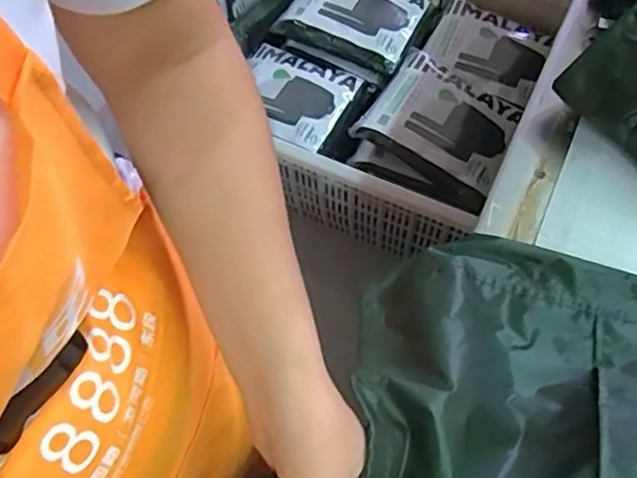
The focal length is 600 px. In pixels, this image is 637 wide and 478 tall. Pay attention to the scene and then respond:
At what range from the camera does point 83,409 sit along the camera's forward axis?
1.026 ft

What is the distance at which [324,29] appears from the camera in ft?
3.870

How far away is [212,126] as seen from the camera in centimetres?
33.1

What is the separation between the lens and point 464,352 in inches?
15.07

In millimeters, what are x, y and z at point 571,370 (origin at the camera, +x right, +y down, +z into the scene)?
(189, 98, 434)

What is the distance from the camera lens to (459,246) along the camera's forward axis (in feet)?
1.570

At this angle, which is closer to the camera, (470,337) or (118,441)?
(118,441)

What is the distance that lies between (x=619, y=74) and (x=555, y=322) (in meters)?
0.213

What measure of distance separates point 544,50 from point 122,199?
3.569ft

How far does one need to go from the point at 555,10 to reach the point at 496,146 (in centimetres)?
35.4

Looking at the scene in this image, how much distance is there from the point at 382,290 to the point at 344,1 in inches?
36.12

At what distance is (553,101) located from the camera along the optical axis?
551 mm

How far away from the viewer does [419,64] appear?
3.588 ft

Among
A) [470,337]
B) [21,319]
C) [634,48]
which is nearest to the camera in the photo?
[21,319]

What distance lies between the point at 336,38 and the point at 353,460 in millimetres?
1001

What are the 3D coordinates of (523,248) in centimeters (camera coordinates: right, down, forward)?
(16.9, 0.7, 47.7)

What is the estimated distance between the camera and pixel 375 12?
121.6 cm

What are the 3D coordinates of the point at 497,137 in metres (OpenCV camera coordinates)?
(0.324, -0.183, 1.039)

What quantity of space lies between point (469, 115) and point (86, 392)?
2.910 feet

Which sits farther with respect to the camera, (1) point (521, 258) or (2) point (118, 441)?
(1) point (521, 258)

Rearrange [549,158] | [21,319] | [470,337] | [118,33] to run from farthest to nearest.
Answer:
[549,158], [470,337], [118,33], [21,319]

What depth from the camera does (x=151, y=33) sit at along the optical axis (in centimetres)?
31.4

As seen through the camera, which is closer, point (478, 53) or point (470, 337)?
point (470, 337)
